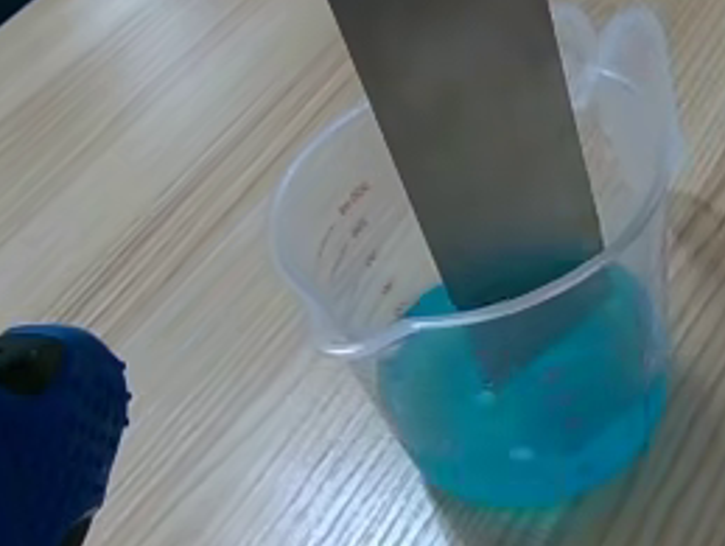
1. Which of pixel 267,144 and the grey metal strip at 452,26 is at the greater distance from the camera?
Pixel 267,144
2. Which of pixel 71,211 and pixel 555,105 is at the greater distance from the camera?
Pixel 71,211
3. Which of pixel 536,194 and pixel 239,54 is at the greater distance from the camera?
Pixel 239,54
4. What's the depth to pixel 281,149?
443 millimetres
